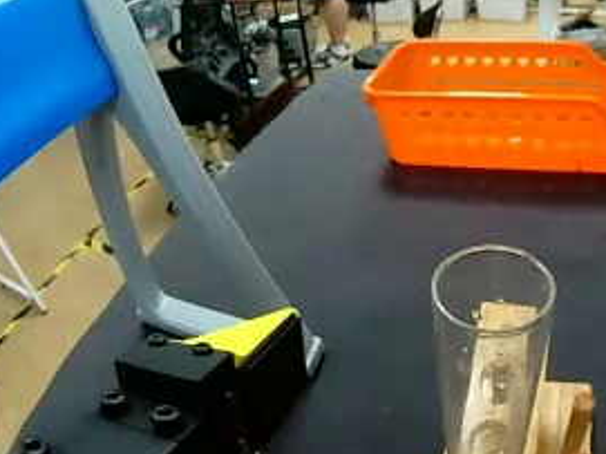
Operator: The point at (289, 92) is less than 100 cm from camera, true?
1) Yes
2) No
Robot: 2
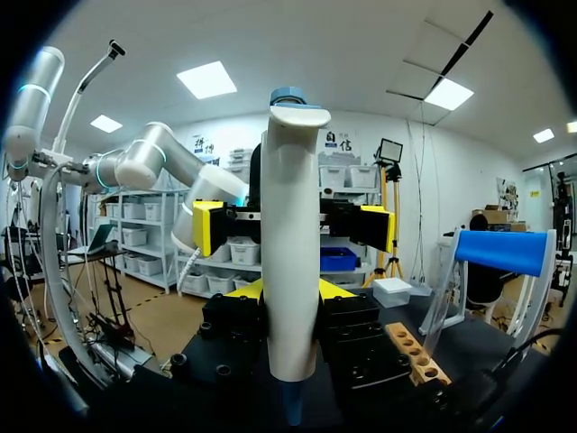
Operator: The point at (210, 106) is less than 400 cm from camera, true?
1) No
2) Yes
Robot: 2
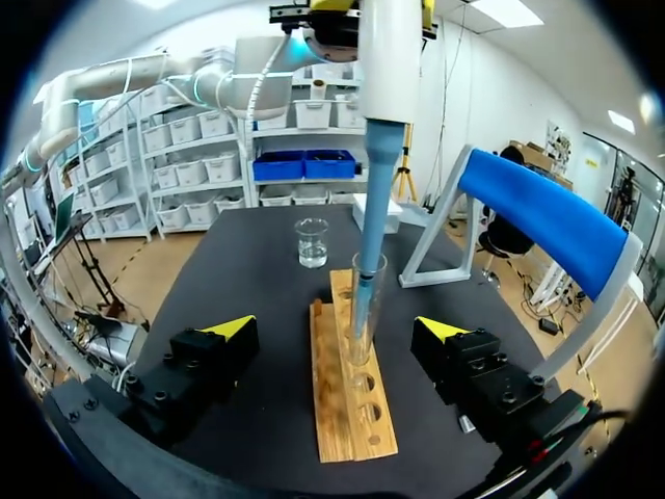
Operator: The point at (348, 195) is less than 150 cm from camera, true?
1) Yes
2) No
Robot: 2
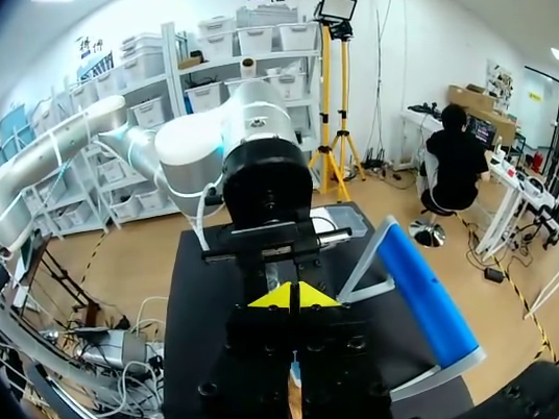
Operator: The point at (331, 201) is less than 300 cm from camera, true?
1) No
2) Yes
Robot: 2
